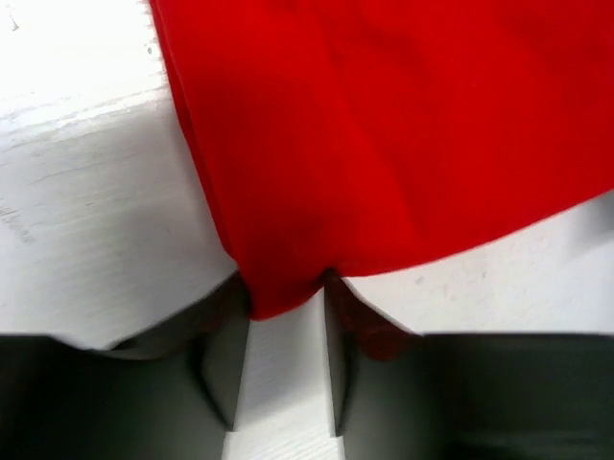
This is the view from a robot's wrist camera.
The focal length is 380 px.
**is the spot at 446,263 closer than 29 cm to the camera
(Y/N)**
Y.

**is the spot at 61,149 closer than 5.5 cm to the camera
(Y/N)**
N.

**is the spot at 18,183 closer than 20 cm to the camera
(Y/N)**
Y.

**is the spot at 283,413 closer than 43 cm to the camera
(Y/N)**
Y.

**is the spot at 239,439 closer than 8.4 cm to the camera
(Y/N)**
N.

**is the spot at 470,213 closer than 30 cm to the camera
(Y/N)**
Y.

